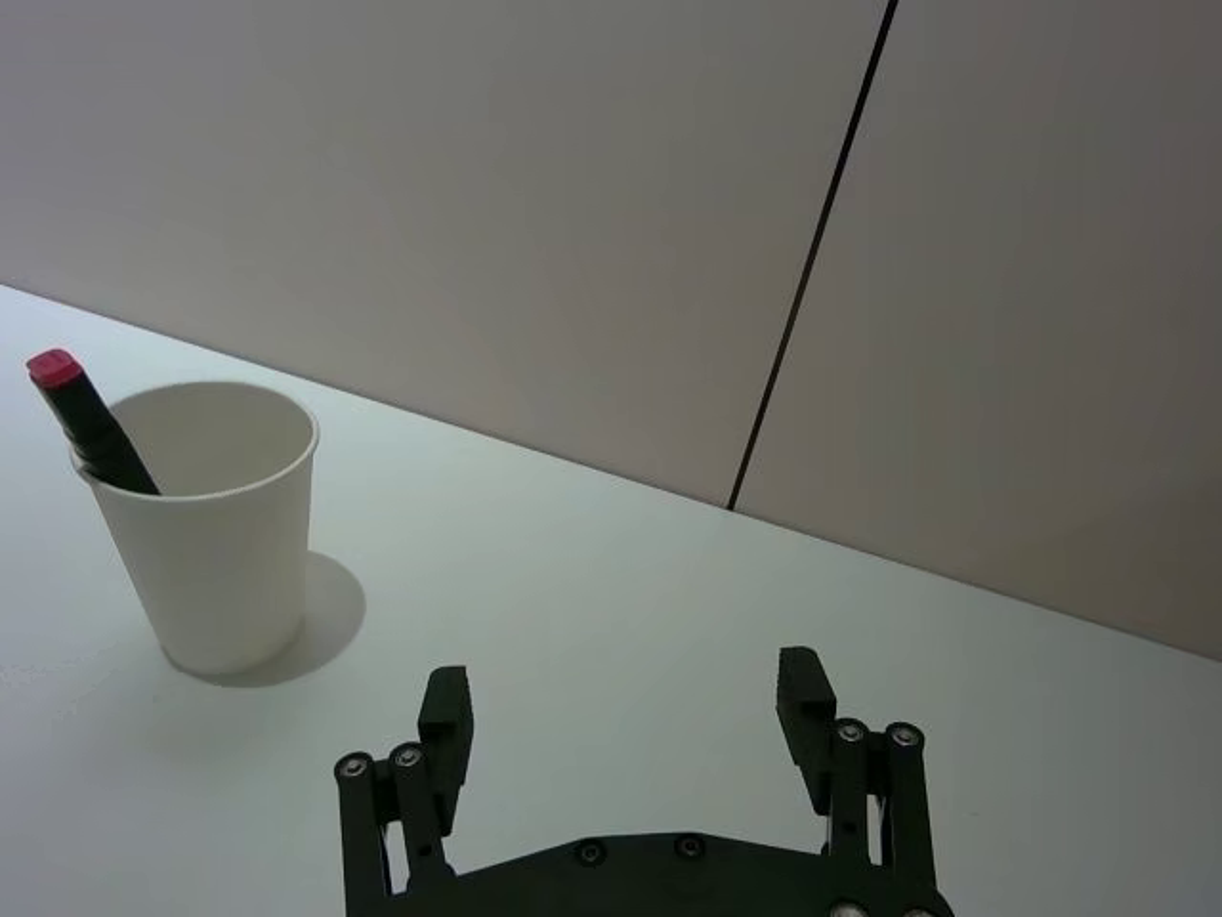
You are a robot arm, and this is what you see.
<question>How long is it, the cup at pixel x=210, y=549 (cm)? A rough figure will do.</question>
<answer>Looks like 13 centimeters.</answer>
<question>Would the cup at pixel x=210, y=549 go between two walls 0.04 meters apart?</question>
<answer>No</answer>
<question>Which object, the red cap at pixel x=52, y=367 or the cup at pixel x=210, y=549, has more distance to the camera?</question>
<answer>The cup is the more distant one.</answer>
